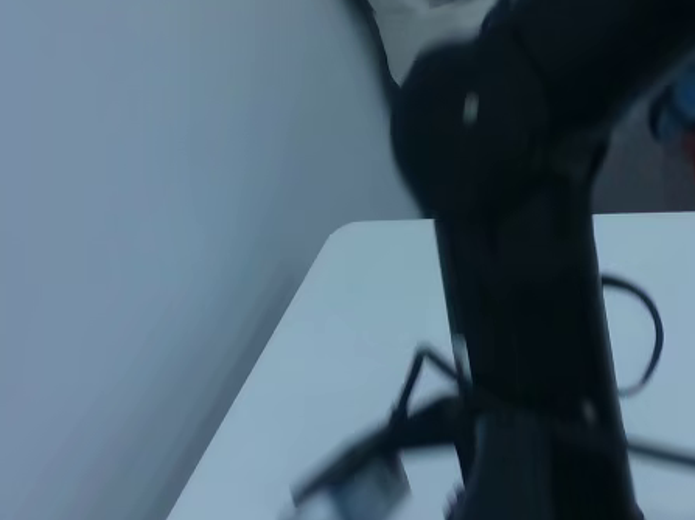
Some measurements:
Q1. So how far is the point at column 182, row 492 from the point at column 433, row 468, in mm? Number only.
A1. 217

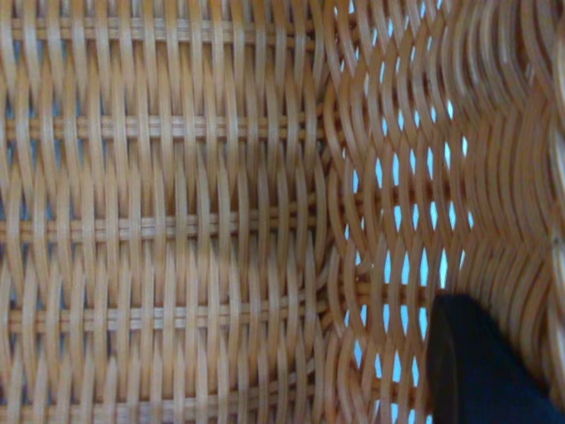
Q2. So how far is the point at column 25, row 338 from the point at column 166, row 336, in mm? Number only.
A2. 42

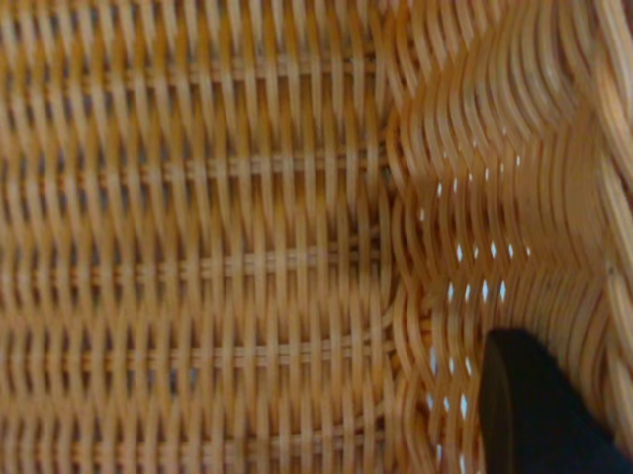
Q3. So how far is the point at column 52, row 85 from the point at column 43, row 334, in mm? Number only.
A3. 78

